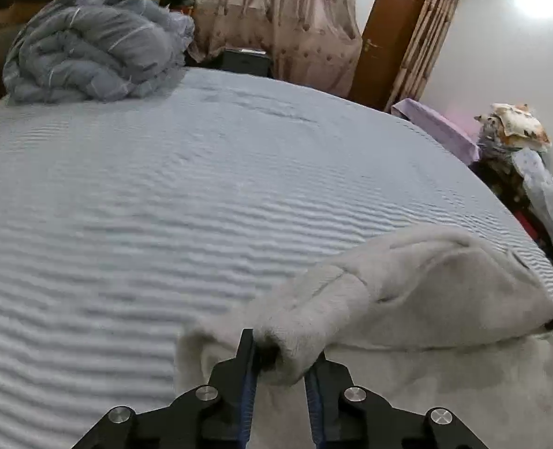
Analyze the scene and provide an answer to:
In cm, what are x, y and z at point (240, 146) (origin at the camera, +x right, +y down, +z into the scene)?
(-6.5, -14.4, 50.9)

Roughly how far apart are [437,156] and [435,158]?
6.6 cm

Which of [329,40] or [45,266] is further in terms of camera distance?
[329,40]

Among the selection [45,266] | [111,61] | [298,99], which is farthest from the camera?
[298,99]

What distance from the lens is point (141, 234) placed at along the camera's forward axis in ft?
0.925

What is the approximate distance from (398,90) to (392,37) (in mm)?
712

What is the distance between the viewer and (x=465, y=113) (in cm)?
238.9

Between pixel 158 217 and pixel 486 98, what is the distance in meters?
3.200

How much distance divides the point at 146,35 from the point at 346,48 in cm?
292.2

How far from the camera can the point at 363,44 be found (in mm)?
2796

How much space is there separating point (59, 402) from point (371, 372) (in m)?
0.233

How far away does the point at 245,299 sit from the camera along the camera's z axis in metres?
0.256

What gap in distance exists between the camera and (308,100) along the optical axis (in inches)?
39.31

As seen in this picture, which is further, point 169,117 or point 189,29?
point 189,29

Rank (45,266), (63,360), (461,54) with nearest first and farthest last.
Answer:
1. (63,360)
2. (45,266)
3. (461,54)

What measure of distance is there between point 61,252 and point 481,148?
2388 millimetres

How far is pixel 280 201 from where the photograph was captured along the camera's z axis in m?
0.397

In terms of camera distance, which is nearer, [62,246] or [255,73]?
[62,246]

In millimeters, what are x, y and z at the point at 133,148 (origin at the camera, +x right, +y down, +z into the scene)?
(-232, -132, 418)

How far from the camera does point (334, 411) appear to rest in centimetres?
6.2

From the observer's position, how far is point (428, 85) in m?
2.899

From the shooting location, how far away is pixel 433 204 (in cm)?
57.3

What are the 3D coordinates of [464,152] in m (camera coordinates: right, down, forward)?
(1.433, -0.608, 1.818)
